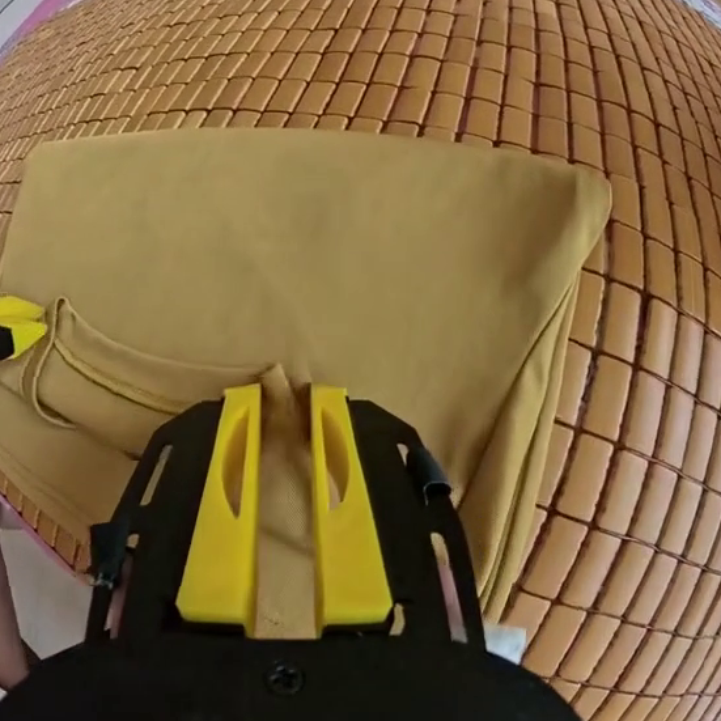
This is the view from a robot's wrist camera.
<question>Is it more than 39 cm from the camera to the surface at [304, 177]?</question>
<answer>Nope.</answer>
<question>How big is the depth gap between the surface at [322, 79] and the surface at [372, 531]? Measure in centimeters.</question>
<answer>14.8</answer>
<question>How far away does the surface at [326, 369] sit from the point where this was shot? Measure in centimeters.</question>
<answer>16.3</answer>
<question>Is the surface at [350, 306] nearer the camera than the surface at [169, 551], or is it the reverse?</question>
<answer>surface at [169, 551]</answer>
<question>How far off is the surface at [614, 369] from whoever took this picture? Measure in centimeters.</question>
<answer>15.3</answer>
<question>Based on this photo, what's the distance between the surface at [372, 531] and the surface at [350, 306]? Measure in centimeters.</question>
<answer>11.4</answer>
